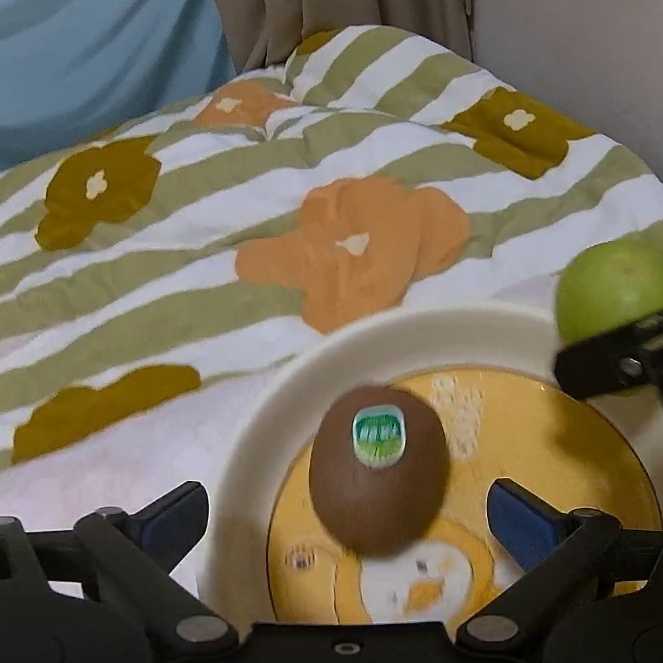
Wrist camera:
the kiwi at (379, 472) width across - 52 millimeters
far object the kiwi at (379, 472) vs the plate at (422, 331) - the plate
